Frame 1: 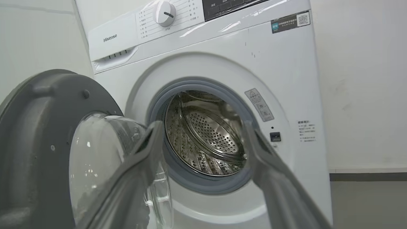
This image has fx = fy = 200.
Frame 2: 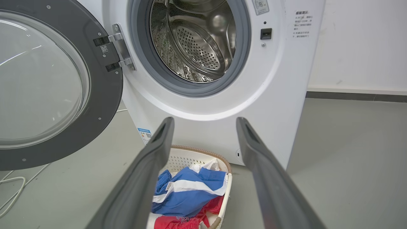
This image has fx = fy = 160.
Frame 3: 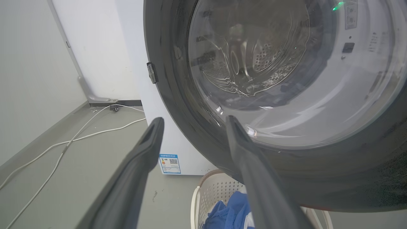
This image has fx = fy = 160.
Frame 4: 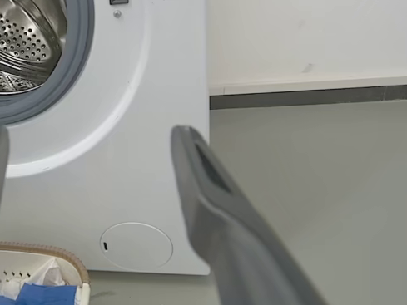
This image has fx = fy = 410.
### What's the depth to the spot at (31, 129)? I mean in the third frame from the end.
14.9 inches.

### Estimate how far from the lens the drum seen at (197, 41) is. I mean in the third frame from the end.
30.5 inches.

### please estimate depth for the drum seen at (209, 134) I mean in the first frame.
37.8 inches.

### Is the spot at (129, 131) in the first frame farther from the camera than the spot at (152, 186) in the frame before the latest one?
No.

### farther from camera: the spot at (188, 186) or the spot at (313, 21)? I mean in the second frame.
The spot at (188, 186).

